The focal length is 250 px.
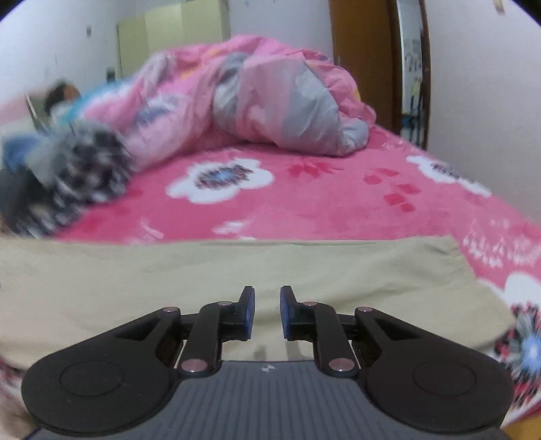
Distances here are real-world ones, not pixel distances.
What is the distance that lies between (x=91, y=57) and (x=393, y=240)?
247.3 centimetres

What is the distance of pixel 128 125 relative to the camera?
2.415 feet

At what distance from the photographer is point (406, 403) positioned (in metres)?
0.041

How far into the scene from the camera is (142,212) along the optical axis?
47.2cm

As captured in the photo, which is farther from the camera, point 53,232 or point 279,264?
point 53,232

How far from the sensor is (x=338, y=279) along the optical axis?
10.11 inches

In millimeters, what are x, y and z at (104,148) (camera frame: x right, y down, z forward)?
(-449, -229, 559)

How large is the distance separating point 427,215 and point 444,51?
181.7cm

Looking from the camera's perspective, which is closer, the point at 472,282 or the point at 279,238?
the point at 472,282

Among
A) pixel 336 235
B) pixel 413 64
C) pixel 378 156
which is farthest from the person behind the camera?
pixel 413 64

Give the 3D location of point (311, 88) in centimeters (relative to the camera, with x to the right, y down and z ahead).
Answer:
(11.5, -37.9, 58.4)

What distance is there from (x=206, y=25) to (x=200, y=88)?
170.3 cm

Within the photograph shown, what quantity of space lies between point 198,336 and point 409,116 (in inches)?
121.87

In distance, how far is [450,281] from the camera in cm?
22.6

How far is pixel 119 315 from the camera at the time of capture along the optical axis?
0.762 ft

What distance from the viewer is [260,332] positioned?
0.210 meters

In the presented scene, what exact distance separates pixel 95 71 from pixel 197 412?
248.1 cm

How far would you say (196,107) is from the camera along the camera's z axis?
2.282 ft

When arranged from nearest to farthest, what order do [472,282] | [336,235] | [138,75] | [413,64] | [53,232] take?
[472,282]
[336,235]
[53,232]
[138,75]
[413,64]

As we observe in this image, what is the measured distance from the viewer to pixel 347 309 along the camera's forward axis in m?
0.223

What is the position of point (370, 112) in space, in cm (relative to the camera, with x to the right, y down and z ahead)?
(41.5, -48.5, 88.8)

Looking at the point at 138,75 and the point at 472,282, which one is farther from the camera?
the point at 138,75

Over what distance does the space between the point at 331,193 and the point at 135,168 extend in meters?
0.577
